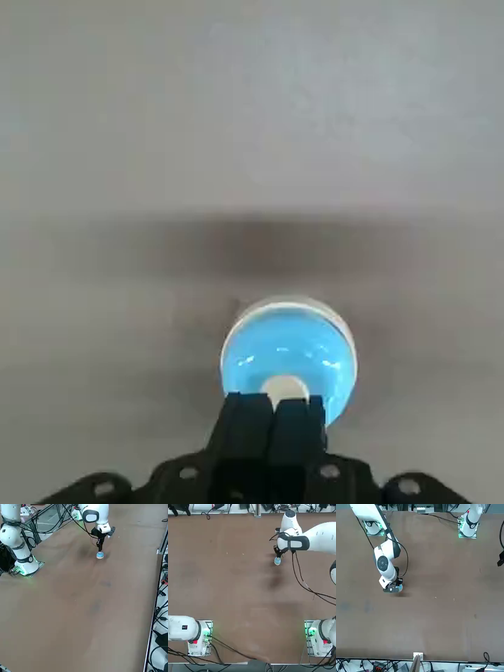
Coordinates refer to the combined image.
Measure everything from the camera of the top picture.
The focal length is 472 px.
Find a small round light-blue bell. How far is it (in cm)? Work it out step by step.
Location: (288, 351)
Endpoints: (228, 335), (357, 373)
Apparent span = sqrt((357 - 228)**2 + (373 - 335)**2) = 134 px
Real span ~ 6.0 cm
Depth = focal length * real span / apparent span = 472 * 6.0 / 134 = 21.1 cm
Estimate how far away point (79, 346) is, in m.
0.227
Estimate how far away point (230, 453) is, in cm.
11.1
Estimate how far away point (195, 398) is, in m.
0.232
